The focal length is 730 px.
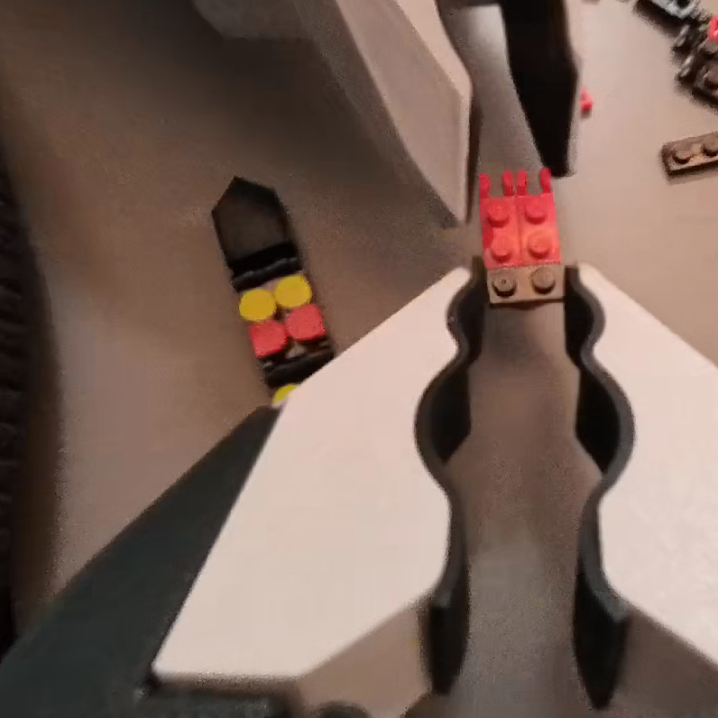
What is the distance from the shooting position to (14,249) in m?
0.178

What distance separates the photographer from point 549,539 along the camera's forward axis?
16.0 cm

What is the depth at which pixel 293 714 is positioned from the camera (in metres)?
0.067

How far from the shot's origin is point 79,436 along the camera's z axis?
0.185 m

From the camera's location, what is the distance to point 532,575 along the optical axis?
0.521 feet
